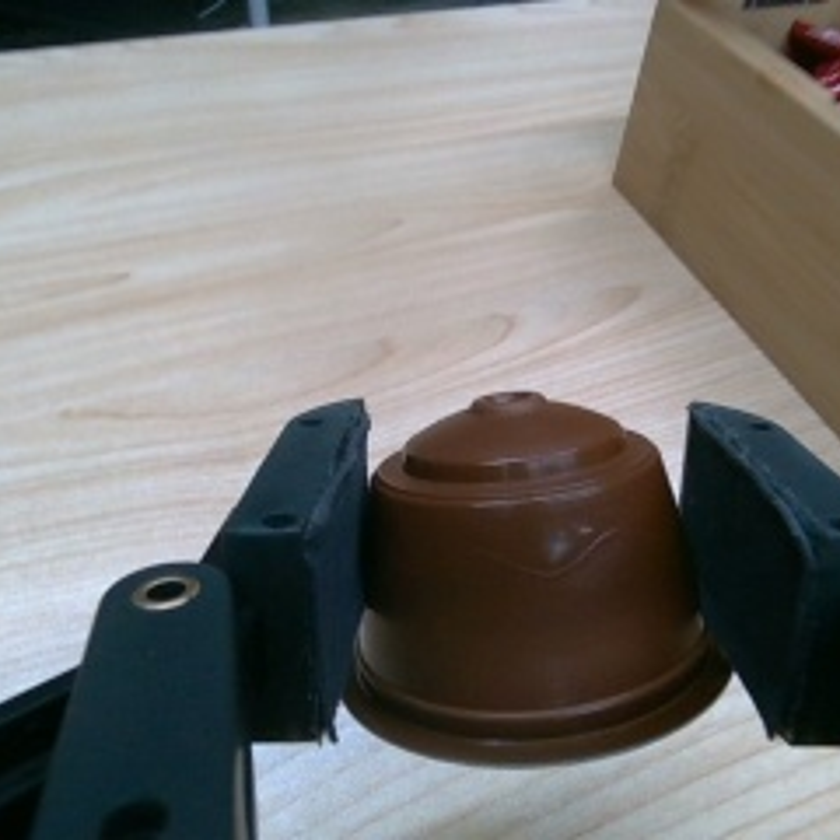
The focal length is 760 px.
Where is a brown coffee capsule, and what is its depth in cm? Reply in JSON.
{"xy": [537, 656], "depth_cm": 7.6}
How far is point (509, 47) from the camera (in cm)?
38.8
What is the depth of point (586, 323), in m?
0.258
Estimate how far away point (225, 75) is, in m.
0.349
